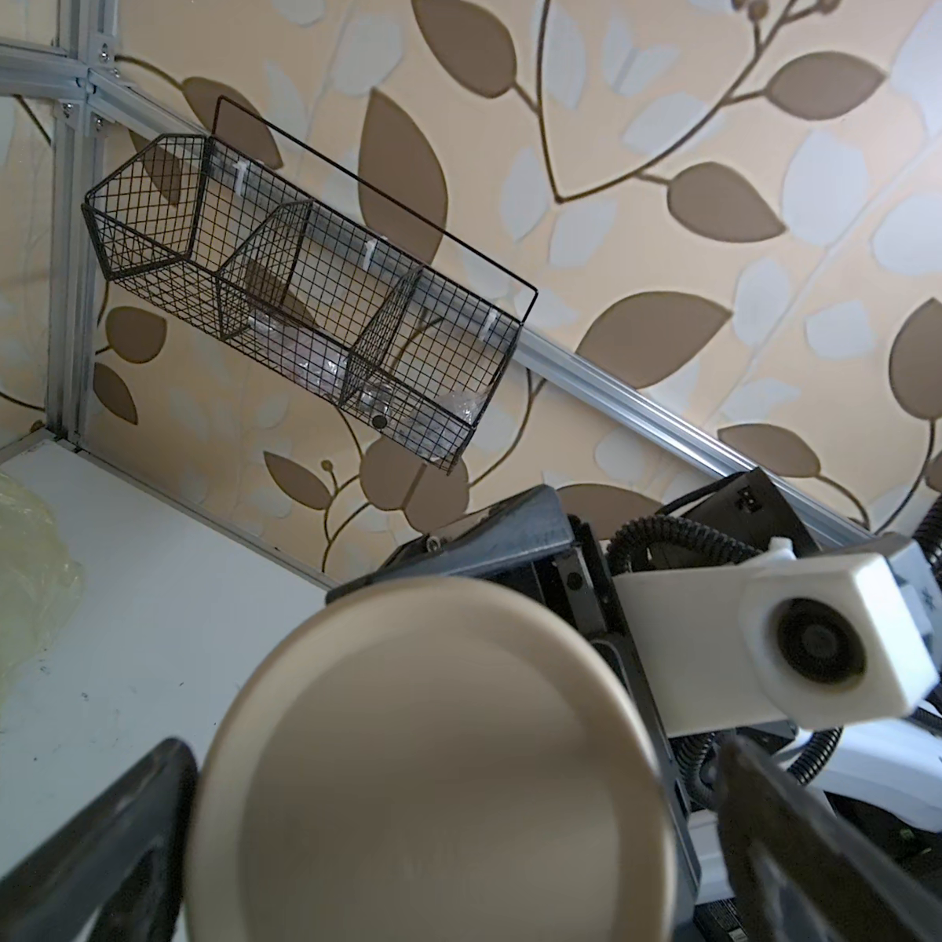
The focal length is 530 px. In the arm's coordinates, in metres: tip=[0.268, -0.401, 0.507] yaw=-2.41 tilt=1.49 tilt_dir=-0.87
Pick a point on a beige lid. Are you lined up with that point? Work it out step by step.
Beige lid: at (432, 775)
Spot straight below the gripper: (458, 767)
Error right in the picture ≈ -0.007 m
Error up in the picture ≈ -0.006 m
Picture right, in the arm's axes = (cos(yaw), sin(yaw)) = (cos(-2.41), sin(-2.41)) = (-0.744, -0.668)
Picture up, in the arm's axes = (-sin(yaw), cos(yaw)) = (0.668, -0.744)
Move = error right * picture right + error up * picture up = -0.007 * (-0.744, -0.668) + (-0.006) * (0.668, -0.744) = (0.001, 0.009) m
Target = tip + move = (0.268, -0.401) + (0.001, 0.009) = (0.269, -0.392) m
Distance to move = sqrt(0.001^2 + 0.009^2) = 0.009 m
Lined up (within 0.02 m)? 0.009 < 0.02, so yes
